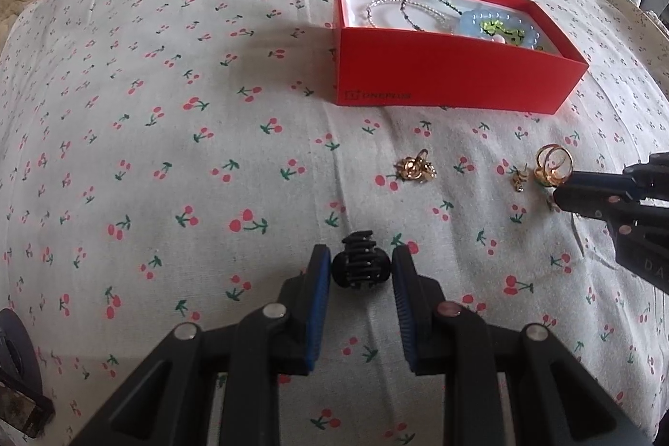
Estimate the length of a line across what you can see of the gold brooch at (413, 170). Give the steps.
True size ≈ 2.1 cm
Edges: (397, 177), (431, 163)
Size in the image = sqrt((431 - 397)^2 + (177 - 163)^2) = 37 px
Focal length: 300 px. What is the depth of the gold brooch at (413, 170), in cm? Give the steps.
Distance from the camera = focal length * true size / size in the image = 300 * 2.1 / 37 = 17.0 cm
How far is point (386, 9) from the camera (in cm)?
18.0
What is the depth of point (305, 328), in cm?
7.2
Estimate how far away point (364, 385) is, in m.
0.102
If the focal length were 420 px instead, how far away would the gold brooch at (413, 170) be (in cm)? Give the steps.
Distance from the camera = focal length * true size / size in the image = 420 * 2.1 / 37 = 23.8 cm
